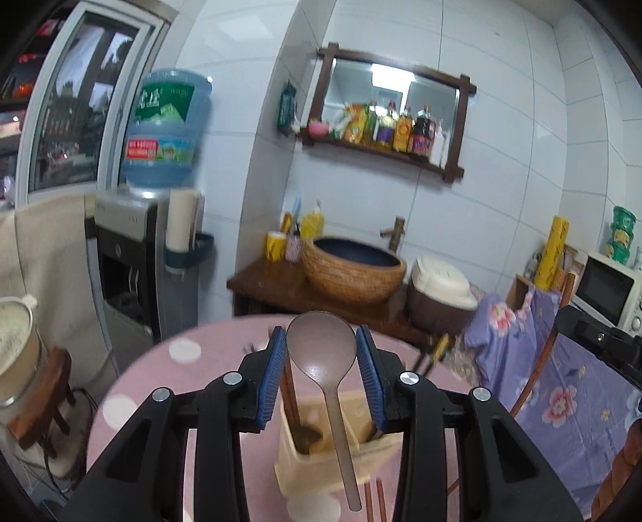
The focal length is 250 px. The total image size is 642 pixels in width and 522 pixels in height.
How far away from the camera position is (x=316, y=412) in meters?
0.237

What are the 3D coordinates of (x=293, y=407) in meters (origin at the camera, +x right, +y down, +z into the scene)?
(-0.027, 0.132, 0.209)

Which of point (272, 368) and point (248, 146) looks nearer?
point (272, 368)

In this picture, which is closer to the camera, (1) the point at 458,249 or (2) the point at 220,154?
(2) the point at 220,154

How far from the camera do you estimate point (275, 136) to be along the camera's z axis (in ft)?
2.702

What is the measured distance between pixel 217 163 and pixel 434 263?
81.9 centimetres

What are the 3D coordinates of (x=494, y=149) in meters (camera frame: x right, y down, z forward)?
(0.836, -0.580, 0.868)

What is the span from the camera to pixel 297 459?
16.2cm

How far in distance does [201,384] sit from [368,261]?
79.5 centimetres

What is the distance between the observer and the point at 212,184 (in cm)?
75.9

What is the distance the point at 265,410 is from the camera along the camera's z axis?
70 millimetres

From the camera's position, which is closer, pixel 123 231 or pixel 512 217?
pixel 123 231

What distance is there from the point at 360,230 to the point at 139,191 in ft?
3.008

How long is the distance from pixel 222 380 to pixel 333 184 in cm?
109.2

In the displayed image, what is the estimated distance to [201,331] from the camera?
1.639 feet

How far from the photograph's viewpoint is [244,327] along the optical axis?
0.564 metres

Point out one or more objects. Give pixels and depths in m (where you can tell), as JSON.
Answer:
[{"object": "cream utensil basket", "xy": [313, 462], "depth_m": 0.168}, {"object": "translucent grey spoon", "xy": [323, 361], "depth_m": 0.109}, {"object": "woven basin", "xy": [352, 269], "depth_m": 0.728}, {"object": "rice cooker", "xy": [437, 297], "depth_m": 0.652}, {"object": "pink dotted table", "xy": [169, 361], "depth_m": 0.386}, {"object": "water dispenser", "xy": [133, 257]}]

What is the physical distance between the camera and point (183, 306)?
0.818 metres
